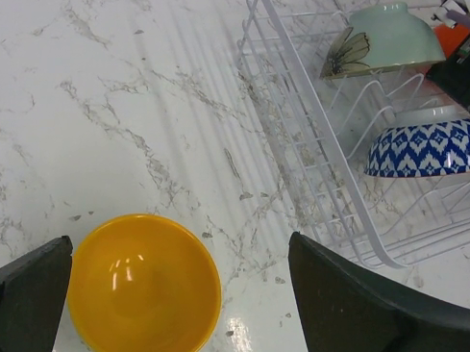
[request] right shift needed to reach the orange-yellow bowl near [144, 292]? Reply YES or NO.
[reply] NO
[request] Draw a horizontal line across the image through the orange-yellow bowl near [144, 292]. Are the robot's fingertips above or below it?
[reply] Above
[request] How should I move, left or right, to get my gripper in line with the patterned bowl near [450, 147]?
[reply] Right
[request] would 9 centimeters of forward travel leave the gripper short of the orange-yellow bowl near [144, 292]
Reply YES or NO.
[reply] NO
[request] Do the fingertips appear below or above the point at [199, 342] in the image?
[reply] Above
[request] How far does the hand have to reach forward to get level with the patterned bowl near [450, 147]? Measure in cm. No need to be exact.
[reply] 15 centimeters
